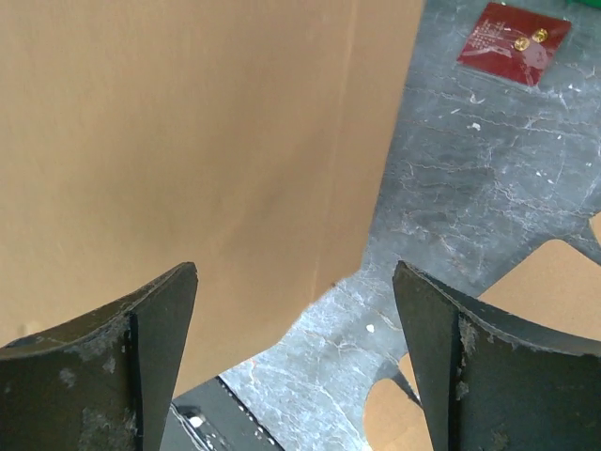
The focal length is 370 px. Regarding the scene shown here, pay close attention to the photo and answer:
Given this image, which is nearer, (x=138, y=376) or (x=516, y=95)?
(x=138, y=376)

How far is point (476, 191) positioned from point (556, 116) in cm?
8.5

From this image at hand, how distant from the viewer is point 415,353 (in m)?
0.12

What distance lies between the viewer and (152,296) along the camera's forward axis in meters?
0.11

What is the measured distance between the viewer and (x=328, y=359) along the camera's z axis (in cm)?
35.1

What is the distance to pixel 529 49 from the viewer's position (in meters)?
0.31

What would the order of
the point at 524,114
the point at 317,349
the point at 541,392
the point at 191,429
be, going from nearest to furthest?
the point at 541,392
the point at 524,114
the point at 317,349
the point at 191,429

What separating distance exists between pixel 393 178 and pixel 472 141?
0.07 metres

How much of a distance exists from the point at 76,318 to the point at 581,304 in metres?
0.33

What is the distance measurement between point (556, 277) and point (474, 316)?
23.8 centimetres

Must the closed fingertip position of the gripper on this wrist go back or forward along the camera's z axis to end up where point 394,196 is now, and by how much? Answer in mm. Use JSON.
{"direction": "forward", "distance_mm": 193}

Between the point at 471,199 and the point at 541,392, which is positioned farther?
the point at 471,199

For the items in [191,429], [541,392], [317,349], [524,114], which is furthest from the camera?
[191,429]

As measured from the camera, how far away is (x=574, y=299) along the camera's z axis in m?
0.27

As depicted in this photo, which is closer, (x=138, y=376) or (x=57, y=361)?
(x=57, y=361)

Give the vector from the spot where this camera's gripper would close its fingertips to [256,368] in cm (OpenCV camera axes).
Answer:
(-4.1, 12.9, 22.9)

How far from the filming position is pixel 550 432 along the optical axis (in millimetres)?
63

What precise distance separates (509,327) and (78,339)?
0.09 metres

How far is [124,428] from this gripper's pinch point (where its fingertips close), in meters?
0.08

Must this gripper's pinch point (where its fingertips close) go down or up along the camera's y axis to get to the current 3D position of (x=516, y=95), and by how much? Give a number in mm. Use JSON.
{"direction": "up", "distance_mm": 130}

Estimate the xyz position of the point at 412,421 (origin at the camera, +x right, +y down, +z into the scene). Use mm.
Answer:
(97, 167, 311)

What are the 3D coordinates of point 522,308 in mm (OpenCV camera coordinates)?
(173, 64, 281)

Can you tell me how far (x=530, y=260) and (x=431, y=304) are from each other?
0.21 meters

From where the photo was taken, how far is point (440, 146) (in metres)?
0.33

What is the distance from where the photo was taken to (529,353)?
0.06 metres

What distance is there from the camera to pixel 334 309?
1.160 feet

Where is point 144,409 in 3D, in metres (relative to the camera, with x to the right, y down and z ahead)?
(-0.043, 0.050, 0.100)
